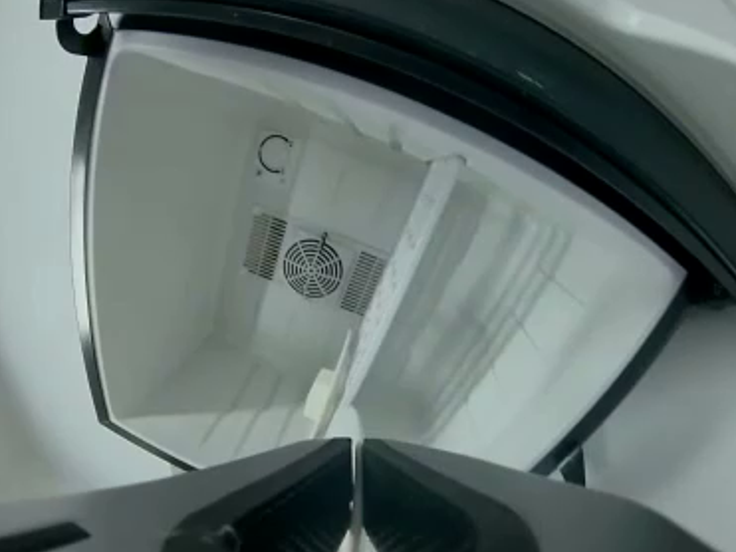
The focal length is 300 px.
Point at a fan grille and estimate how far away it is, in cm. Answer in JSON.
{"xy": [312, 265], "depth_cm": 38.5}
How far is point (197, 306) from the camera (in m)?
0.386
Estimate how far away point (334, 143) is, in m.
0.327
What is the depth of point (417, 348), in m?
0.432
